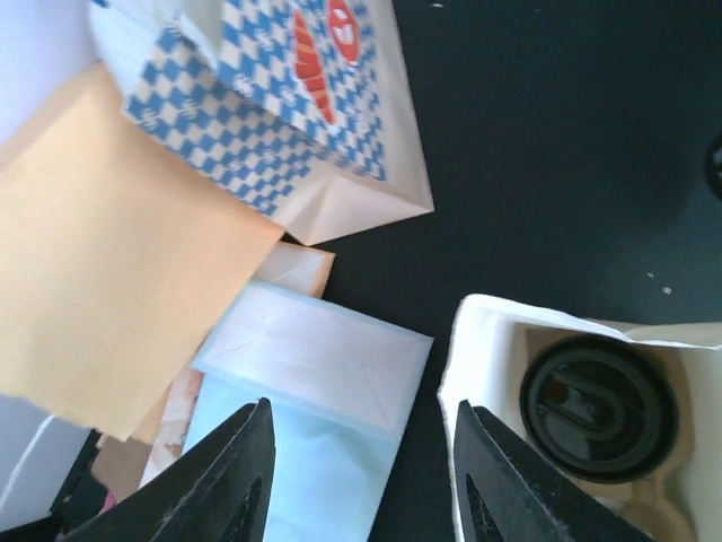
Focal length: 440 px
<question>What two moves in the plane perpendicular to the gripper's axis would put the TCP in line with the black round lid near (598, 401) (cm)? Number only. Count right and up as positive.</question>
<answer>(+13.9, -11.2)</answer>
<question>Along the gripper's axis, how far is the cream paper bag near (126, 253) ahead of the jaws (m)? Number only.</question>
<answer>0.262</answer>
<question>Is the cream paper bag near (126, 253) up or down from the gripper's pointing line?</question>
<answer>down</answer>
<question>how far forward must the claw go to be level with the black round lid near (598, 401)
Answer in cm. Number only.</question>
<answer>13.5</answer>
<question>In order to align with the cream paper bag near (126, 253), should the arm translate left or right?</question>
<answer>left</answer>
